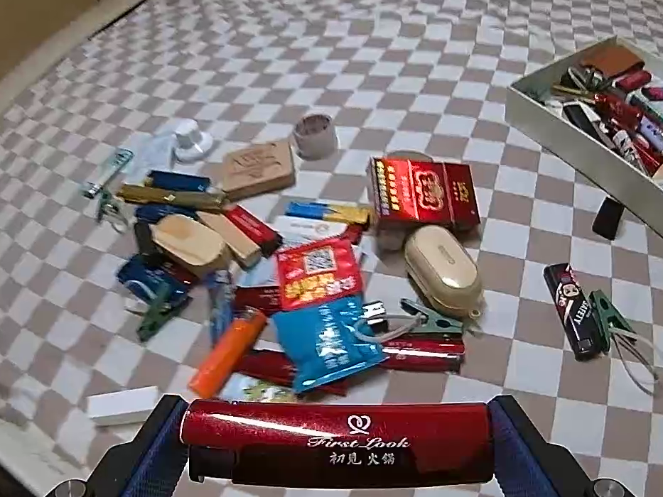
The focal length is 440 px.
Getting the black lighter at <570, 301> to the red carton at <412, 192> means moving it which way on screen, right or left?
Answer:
Left
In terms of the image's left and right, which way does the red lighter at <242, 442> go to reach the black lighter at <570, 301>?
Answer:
Right
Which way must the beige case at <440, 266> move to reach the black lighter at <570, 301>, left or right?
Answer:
Right
